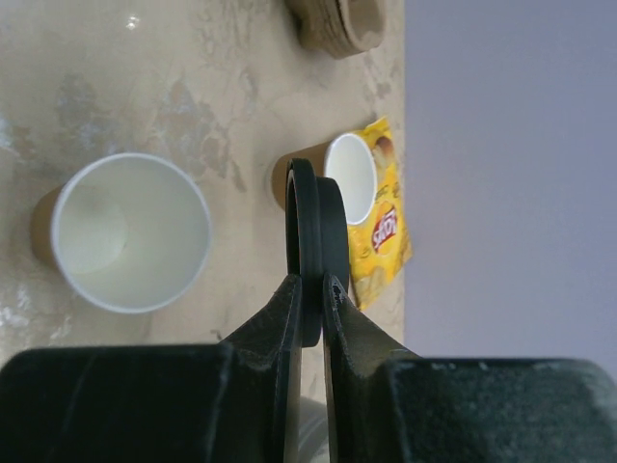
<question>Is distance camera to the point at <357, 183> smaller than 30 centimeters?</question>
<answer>no</answer>
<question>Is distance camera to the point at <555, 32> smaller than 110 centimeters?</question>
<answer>yes</answer>
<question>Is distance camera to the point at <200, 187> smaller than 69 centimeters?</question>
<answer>yes</answer>
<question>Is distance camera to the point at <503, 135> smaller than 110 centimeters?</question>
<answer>yes</answer>
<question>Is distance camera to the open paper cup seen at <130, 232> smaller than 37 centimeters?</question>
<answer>yes</answer>
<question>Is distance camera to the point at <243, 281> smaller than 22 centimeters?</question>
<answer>no</answer>
